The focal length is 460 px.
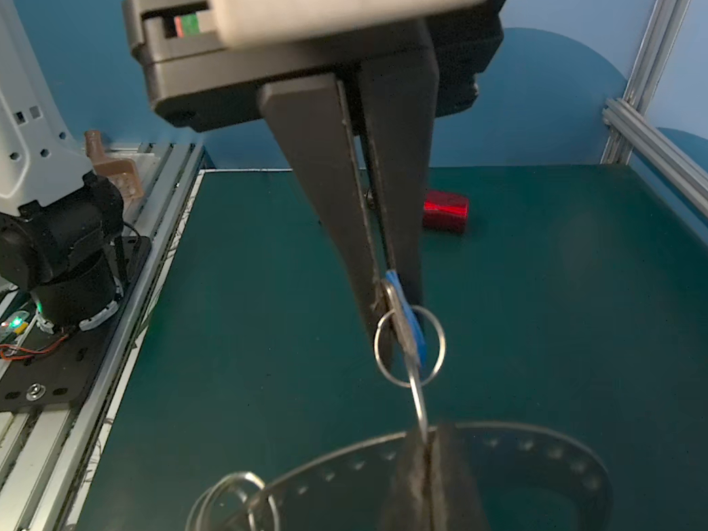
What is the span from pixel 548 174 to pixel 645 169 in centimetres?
17.1

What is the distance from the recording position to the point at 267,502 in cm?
11.0

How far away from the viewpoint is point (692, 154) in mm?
626

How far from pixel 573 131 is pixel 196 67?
79.1cm

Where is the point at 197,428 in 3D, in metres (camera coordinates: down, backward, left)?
(0.126, -0.440, 0.129)

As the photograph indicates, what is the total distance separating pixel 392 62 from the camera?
0.390 feet

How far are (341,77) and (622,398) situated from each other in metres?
0.463

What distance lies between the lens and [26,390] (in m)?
0.456

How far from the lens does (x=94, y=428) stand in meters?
0.457

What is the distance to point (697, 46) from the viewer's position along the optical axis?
58.6cm

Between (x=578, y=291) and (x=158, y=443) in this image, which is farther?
(x=578, y=291)

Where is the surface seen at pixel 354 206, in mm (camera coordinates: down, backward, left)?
(-16, -129, -1)

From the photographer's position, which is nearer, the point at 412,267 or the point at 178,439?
the point at 412,267

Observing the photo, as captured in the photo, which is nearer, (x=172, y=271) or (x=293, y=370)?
(x=293, y=370)

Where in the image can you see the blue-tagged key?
[412,333]

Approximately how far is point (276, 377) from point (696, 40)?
2.375 ft

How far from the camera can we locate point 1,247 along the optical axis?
0.430 metres

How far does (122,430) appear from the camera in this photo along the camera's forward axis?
44.0 centimetres
